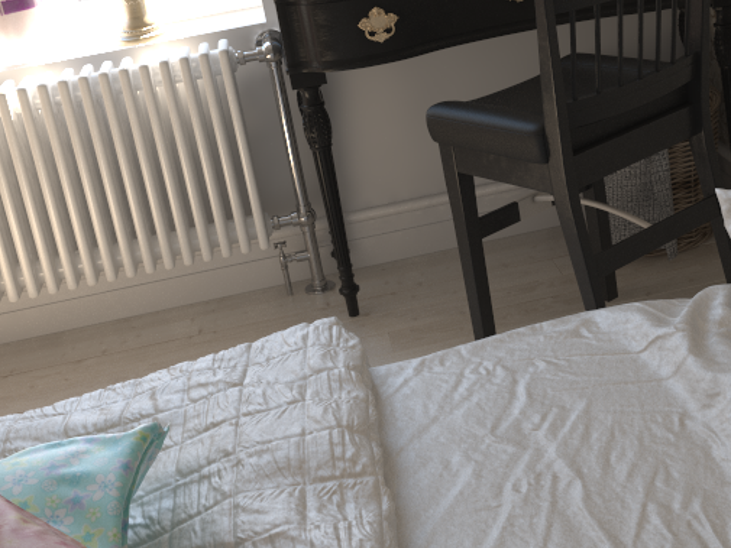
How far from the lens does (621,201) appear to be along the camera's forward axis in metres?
3.05

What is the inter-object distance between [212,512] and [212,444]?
131 millimetres

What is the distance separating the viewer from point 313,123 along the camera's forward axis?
2.94m

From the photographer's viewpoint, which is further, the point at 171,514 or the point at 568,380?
the point at 568,380

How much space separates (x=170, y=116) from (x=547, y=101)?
1.27m

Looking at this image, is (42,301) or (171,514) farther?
(42,301)

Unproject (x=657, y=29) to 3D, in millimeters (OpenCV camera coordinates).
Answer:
(549, -458, 2340)

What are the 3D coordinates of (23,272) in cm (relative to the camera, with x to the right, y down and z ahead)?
(-83, -1, 318)

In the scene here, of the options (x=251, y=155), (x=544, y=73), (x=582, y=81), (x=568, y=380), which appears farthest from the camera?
(x=251, y=155)

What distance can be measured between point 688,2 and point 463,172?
1.84 feet

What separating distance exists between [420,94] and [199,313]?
2.63 ft

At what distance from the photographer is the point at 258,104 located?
325 centimetres

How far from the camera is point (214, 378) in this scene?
169 centimetres

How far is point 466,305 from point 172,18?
3.70 ft

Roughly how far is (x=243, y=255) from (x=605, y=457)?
2027mm

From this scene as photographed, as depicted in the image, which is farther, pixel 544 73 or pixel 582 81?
pixel 582 81

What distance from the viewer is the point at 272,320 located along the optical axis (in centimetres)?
322

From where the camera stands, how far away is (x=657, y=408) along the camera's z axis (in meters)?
1.54

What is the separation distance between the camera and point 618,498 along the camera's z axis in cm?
138

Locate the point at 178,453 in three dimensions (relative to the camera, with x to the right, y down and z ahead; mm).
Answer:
(-220, 210, 1567)

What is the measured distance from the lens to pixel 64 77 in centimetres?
304

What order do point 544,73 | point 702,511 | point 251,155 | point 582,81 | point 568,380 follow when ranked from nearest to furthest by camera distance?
point 702,511
point 568,380
point 544,73
point 582,81
point 251,155

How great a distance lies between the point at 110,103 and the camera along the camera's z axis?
3.05 meters
